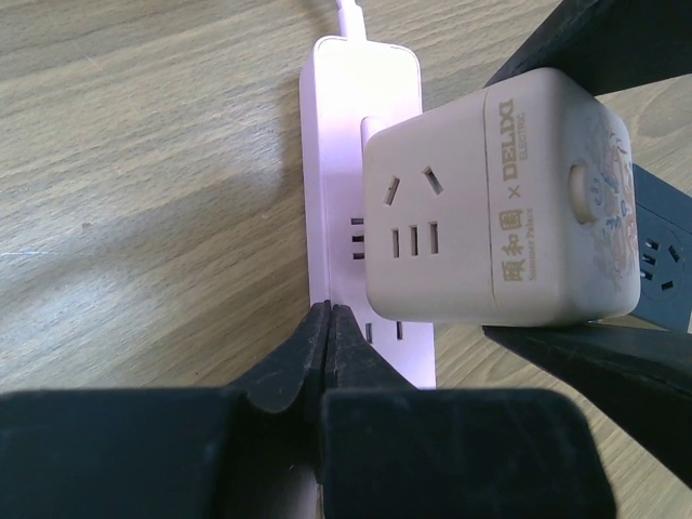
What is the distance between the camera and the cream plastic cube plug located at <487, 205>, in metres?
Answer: 0.098
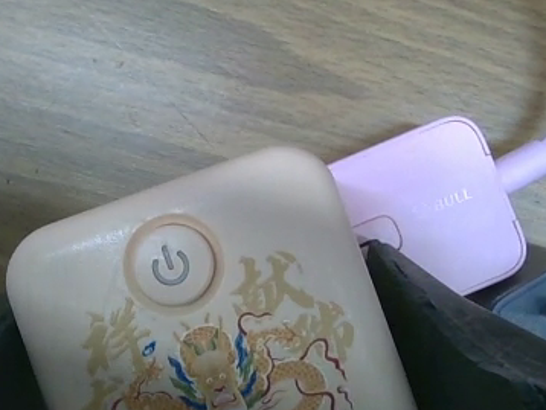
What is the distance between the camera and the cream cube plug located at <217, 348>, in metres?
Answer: 0.083
